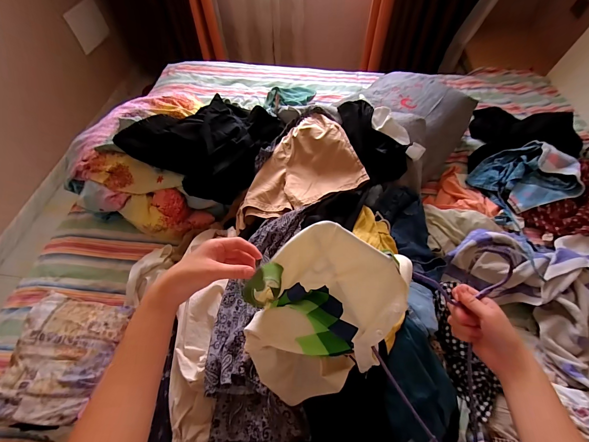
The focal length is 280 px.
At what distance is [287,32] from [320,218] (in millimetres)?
1870

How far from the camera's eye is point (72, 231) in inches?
39.69

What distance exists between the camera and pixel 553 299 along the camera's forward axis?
757 millimetres

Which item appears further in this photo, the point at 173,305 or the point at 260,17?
the point at 260,17

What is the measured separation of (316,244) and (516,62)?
2206mm

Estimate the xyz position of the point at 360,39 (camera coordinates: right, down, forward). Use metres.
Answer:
(0.471, -1.298, 2.016)

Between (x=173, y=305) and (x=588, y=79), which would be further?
(x=588, y=79)

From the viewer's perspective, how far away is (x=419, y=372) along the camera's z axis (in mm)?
576

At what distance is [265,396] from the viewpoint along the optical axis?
57.9 centimetres

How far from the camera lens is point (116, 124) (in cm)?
101.8

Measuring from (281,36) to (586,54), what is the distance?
1.719 metres

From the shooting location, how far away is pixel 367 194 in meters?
0.787

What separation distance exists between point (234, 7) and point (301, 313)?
2260 millimetres

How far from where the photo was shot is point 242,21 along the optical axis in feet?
6.699

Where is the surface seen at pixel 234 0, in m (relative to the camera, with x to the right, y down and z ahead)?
(-0.413, -1.509, 1.928)

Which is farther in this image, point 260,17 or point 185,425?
point 260,17

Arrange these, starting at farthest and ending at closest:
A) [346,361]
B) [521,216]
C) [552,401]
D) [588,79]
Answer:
[588,79], [521,216], [346,361], [552,401]

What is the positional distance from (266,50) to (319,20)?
0.450m

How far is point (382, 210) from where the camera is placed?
815 millimetres

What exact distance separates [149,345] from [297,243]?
221 millimetres

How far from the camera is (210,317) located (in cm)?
67.7

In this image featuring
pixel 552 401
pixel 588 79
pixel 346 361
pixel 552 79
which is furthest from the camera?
pixel 552 79

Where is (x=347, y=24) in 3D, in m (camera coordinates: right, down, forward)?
(0.371, -1.372, 1.961)
